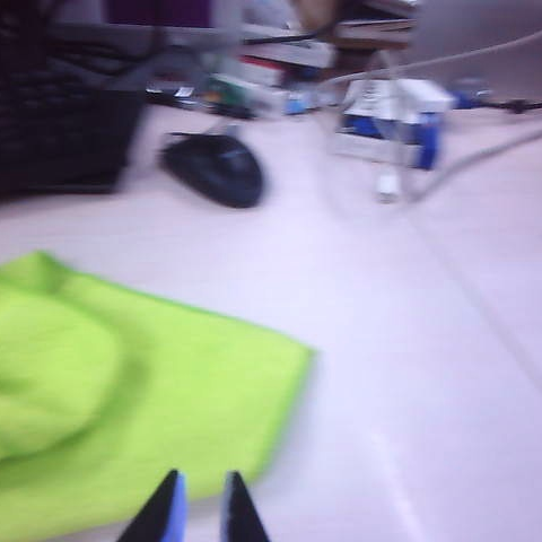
Are you pointing at the rag at x=77, y=396 closely enough that the miss is under 0.05 meters? Return JSON. Answer: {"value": false}
How far forward along the gripper's axis does the rag at x=77, y=396 sit relative to the gripper's fingertips (m)? Return JSON. Answer: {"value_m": 0.108}
Compute the distance along the gripper's forward axis from the finger tips to the mouse at x=213, y=168. Report lengths in m. Return JSON. Answer: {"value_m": 0.321}
